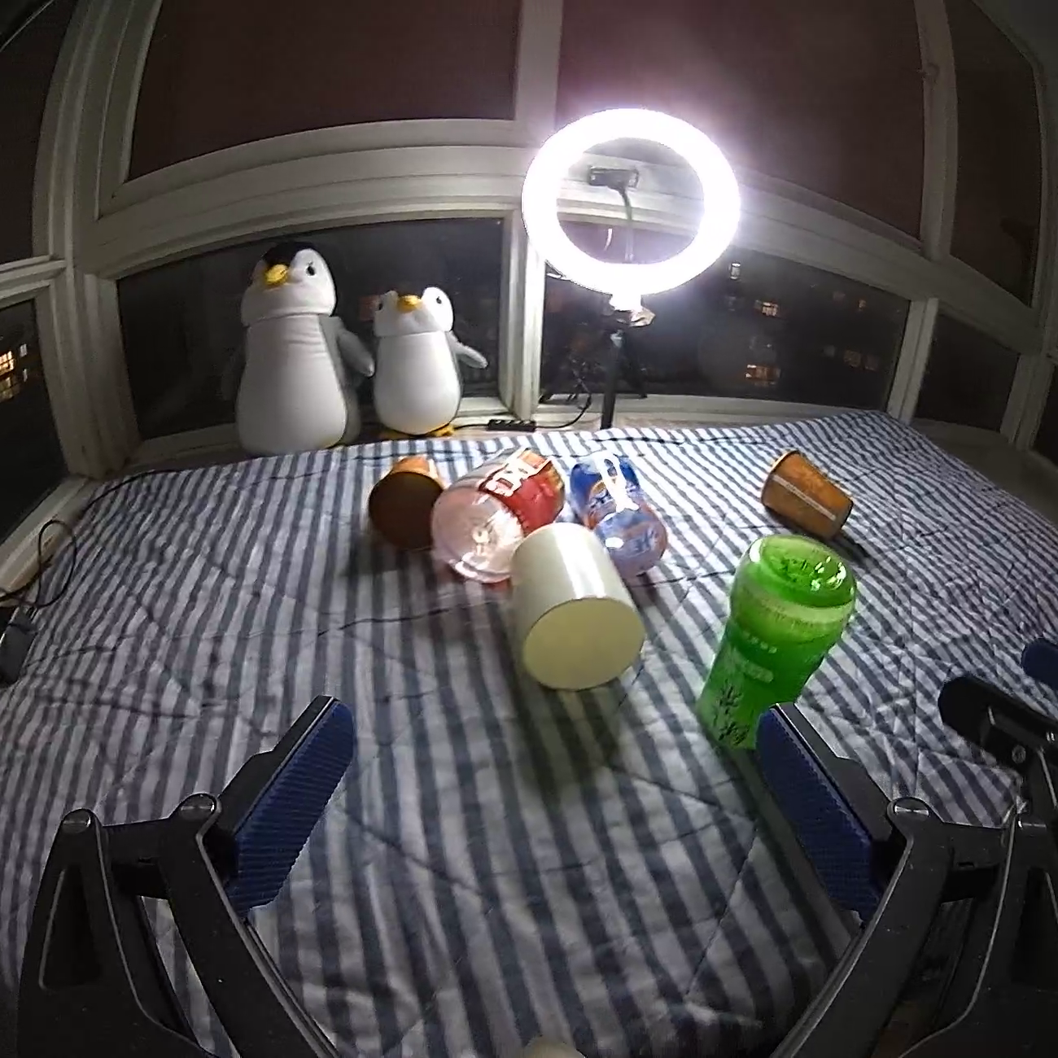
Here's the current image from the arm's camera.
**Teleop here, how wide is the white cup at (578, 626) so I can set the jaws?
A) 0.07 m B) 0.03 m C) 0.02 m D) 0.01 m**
A) 0.07 m

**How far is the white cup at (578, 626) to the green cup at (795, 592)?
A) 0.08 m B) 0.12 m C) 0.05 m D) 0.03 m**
B) 0.12 m

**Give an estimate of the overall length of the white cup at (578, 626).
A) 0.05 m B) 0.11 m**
B) 0.11 m

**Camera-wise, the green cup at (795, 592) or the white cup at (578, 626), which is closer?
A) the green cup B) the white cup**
A) the green cup

